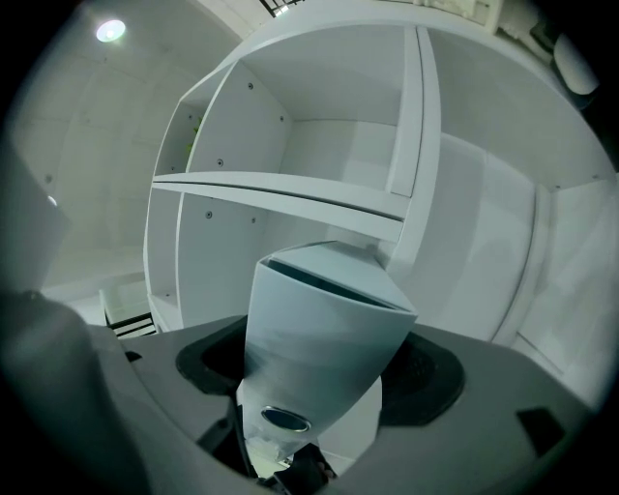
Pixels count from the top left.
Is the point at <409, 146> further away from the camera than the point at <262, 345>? Yes
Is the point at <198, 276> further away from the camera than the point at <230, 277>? No
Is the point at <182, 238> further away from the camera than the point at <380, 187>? No
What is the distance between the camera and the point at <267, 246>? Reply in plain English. The point at <267, 246> sits about 415 millimetres away.
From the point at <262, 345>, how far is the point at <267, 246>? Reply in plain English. 376 millimetres or so.
